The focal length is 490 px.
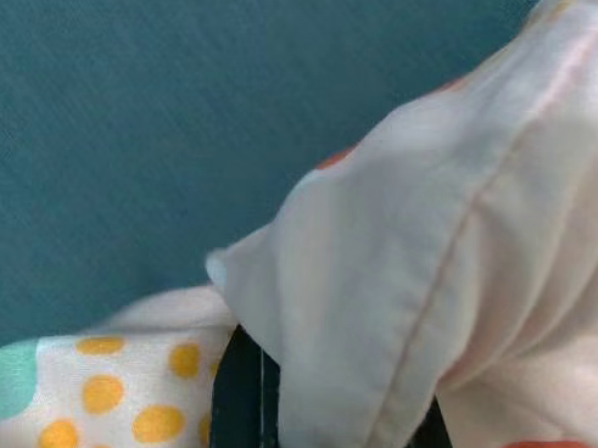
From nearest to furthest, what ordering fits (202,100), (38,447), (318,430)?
1. (318,430)
2. (38,447)
3. (202,100)

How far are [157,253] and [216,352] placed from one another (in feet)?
0.313

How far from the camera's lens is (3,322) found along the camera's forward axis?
17.7 cm

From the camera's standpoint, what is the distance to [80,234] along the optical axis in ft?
0.576

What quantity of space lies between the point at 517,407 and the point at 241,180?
0.380ft

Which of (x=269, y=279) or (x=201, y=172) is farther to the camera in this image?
(x=201, y=172)

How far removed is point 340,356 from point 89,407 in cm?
5.5

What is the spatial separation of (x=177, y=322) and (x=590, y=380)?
7.8cm

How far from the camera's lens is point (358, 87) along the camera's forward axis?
181 millimetres

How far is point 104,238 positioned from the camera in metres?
0.177

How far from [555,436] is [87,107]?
16.2 centimetres

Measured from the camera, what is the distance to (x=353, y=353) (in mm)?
62

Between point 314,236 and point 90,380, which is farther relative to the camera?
point 90,380

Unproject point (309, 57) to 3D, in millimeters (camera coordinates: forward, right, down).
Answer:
(176, 4, -60)

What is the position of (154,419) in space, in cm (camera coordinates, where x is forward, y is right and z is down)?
(8.8, -2.6, 3.5)

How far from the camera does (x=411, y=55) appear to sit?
0.183 metres

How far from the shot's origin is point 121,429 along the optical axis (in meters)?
0.089

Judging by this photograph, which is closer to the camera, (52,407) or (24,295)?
(52,407)

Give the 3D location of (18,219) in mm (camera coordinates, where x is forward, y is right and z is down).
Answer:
(171, -101, -1)

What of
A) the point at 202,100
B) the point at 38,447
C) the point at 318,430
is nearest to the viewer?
the point at 318,430

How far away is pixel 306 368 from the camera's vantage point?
0.210 feet

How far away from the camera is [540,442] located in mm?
98
